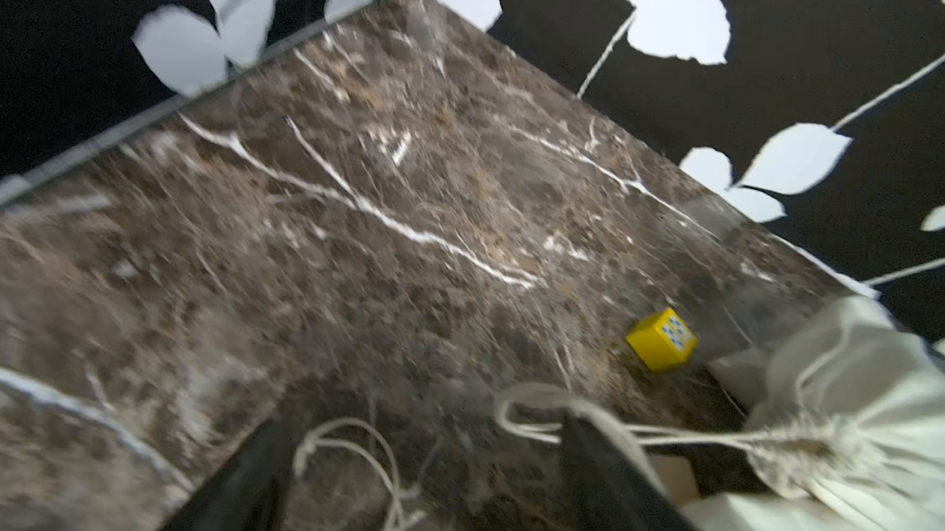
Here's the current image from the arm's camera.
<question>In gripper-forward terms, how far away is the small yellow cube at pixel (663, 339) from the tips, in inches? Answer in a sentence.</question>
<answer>The along-axis distance from the fingertips to the small yellow cube at pixel (663, 339) works out to 5.4 inches.</answer>
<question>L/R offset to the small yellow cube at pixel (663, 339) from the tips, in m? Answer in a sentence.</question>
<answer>Lining my fingers up with the small yellow cube at pixel (663, 339) takes a sideways move of 0.173 metres to the right.</answer>
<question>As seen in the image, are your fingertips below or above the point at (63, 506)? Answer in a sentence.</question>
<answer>The fingertips appear above the point at (63, 506) in the image.</answer>
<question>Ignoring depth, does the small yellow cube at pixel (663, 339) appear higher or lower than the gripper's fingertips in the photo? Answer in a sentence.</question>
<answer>The small yellow cube at pixel (663, 339) is higher in the photo.</answer>
